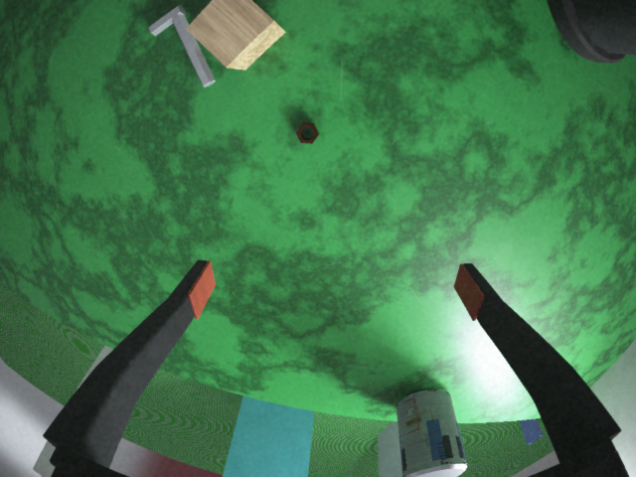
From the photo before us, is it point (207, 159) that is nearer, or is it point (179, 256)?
point (207, 159)

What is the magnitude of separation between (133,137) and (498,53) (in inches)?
10.74

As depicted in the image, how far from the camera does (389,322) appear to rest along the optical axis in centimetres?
26.4

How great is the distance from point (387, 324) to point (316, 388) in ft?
0.435

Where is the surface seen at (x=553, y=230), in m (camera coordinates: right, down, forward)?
(0.208, -0.007, 0.206)

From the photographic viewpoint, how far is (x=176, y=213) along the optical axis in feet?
0.729

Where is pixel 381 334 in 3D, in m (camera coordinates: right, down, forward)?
(0.061, 0.092, 0.272)

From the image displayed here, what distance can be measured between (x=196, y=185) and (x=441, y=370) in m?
0.315

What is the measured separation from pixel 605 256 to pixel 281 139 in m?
0.346

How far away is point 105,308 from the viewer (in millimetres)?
291

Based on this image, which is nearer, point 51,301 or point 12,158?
point 12,158

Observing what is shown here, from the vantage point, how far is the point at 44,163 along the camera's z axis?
203mm

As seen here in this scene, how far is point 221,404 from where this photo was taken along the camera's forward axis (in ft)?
6.135

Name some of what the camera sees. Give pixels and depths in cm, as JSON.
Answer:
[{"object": "nut", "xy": [302, 137], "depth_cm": 18.3}, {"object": "can", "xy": [429, 435], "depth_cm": 25.9}, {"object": "cube", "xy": [235, 32], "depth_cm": 12.7}, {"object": "hex key", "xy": [187, 43], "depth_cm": 15.1}]

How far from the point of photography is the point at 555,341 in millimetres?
275

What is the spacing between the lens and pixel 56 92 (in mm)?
170

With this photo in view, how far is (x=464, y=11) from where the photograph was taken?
0.137 metres
